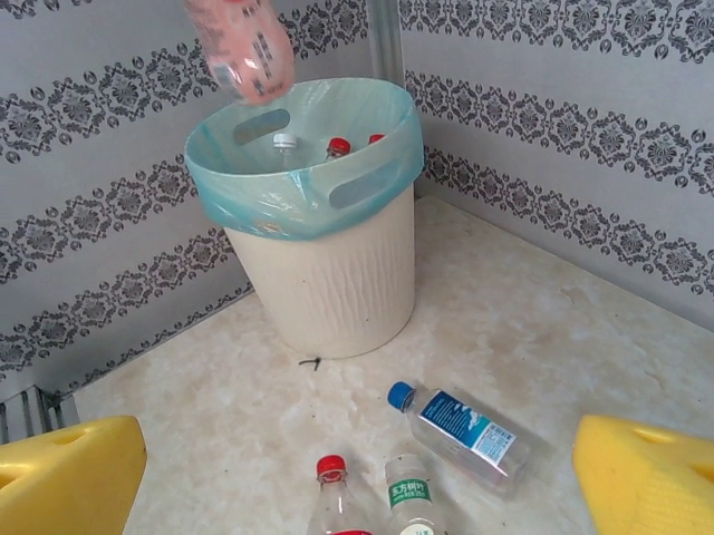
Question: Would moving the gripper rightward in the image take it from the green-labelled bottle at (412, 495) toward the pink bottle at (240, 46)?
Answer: no

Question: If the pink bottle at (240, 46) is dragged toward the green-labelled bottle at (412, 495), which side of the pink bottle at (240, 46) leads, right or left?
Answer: right

